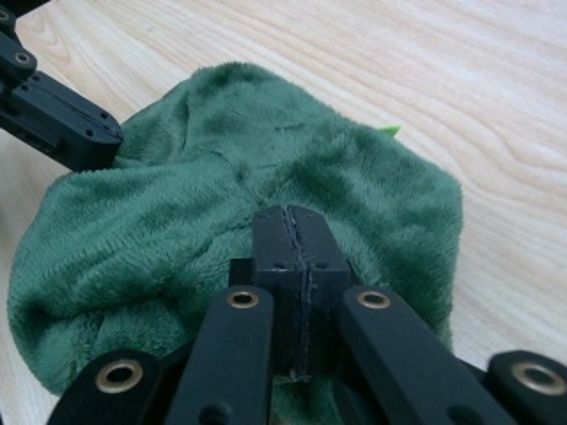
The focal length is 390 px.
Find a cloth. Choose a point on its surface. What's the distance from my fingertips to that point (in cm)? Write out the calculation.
Where the fingertips would meet: pixel (283, 234), depth: about 11.2 cm
Cloth: pixel (233, 169), depth: about 13.3 cm
Forward = object depth - fingertip depth = 13.3 - 11.2 = 2.1 cm
Right of the fingertips: about -1.6 cm
Down from the fingertips: about -2.1 cm
Distance = sqrt(forward^2 + right^2 + down^2) = sqrt(2.1^2 + (-1.6)^2 + (-2.1)^2) = 3.4 cm
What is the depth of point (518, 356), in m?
0.057
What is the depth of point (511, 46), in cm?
22.5
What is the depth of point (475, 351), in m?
0.138
